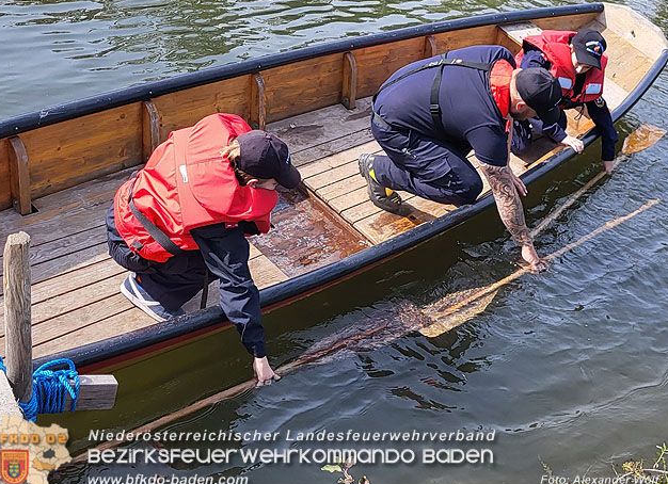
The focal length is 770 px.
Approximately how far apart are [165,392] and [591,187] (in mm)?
5034

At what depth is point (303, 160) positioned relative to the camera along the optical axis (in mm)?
6834

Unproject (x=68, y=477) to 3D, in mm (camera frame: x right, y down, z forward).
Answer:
(-1605, 1424, 4656)

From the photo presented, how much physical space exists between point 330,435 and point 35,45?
7360 millimetres

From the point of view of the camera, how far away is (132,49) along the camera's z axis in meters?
10.3

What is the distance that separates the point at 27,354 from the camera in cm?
345

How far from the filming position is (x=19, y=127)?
5.29m

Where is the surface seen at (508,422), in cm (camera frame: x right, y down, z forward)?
(123, 128, 547)

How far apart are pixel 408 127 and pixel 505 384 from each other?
6.75ft

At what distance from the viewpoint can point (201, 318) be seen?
4705mm

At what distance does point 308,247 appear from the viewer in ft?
19.5

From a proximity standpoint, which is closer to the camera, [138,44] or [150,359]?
[150,359]

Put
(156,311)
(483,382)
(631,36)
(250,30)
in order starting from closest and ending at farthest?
(156,311) → (483,382) → (631,36) → (250,30)

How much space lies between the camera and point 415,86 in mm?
5673

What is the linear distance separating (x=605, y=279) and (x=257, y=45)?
6.19 metres

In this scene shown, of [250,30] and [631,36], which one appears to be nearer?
[631,36]

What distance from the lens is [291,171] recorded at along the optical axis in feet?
13.5

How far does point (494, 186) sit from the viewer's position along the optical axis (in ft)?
18.6

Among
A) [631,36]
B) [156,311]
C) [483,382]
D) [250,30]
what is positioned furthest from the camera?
[250,30]

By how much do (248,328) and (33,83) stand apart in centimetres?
646

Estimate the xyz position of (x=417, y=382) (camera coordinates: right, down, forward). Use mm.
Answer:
(615, 1030, 5665)

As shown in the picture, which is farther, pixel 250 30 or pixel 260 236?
pixel 250 30

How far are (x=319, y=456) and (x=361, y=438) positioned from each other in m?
0.32
